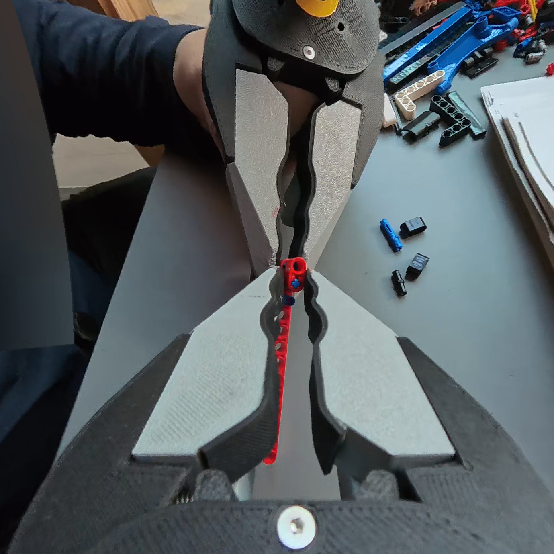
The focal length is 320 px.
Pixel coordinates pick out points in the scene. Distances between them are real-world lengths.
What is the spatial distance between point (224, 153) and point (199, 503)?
0.447 feet

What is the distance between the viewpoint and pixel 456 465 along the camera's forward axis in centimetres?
5.8

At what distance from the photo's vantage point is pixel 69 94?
1.027 ft

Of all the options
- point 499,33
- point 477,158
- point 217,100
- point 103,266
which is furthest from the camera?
point 103,266

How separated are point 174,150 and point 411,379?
287 millimetres

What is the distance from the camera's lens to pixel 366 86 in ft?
0.57

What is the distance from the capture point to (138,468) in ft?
0.20

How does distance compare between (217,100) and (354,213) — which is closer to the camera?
(217,100)

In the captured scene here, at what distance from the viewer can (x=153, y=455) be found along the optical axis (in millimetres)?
62

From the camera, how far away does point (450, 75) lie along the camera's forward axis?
26.0 cm

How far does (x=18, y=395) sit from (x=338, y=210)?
0.28m

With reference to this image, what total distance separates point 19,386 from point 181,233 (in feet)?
0.57

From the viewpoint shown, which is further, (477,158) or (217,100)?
(477,158)

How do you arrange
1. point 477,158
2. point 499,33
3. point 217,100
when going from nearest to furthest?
point 217,100 → point 477,158 → point 499,33

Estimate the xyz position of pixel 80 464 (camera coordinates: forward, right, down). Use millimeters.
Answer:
(61, -37, 36)

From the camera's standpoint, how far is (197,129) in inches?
10.80

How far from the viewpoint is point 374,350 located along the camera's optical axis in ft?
0.29

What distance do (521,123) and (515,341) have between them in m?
0.14

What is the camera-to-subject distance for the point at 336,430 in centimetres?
6.6

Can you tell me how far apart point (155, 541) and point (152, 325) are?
0.20m

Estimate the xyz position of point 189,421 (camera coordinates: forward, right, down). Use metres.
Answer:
(0.069, -0.019, 0.032)

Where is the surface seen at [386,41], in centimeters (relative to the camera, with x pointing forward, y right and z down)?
(29.1, 9.4, -19.8)
